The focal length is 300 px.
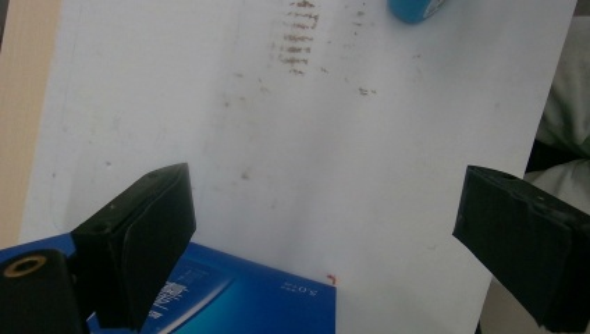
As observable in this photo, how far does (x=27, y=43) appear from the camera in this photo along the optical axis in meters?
0.334

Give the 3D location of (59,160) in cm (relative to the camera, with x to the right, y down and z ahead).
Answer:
(-26.5, -0.7, 33.6)

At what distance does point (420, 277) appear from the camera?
0.292m

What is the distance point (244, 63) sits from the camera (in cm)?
30.6

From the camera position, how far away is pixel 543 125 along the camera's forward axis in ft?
1.425

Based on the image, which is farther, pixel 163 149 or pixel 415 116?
pixel 163 149

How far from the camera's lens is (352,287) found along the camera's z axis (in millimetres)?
301

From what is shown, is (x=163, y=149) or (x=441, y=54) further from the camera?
(x=163, y=149)

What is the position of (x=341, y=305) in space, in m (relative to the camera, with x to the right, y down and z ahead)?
(0.046, 0.139, 0.303)

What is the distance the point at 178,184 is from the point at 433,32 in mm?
288

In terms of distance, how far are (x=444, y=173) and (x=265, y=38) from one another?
21.9cm

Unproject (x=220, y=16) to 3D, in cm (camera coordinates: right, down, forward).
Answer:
(-7.7, -15.5, 30.7)

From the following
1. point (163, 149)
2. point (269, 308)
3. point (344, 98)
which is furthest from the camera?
point (163, 149)

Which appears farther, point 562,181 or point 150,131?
point 562,181

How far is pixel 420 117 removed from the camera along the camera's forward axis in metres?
0.287

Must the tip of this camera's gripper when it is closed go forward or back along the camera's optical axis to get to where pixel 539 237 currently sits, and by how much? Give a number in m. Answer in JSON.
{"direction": "back", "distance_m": 0.052}

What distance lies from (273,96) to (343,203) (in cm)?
12.7

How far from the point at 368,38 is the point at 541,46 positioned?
0.510 ft

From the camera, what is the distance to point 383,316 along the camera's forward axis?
29.8 centimetres

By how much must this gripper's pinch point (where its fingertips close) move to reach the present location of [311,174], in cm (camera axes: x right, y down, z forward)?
(0.6, 0.0, 18.8)

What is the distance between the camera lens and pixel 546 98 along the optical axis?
0.897ft

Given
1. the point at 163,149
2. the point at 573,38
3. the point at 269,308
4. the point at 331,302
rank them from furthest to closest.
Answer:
the point at 573,38 → the point at 163,149 → the point at 331,302 → the point at 269,308

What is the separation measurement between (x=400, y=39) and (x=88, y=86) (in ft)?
1.084

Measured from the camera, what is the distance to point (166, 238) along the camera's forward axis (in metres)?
0.079

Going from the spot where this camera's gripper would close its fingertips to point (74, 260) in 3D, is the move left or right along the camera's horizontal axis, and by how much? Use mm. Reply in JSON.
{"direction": "left", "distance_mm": 54}

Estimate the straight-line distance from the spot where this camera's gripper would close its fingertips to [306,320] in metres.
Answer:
0.162

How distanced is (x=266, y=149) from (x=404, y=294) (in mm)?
197
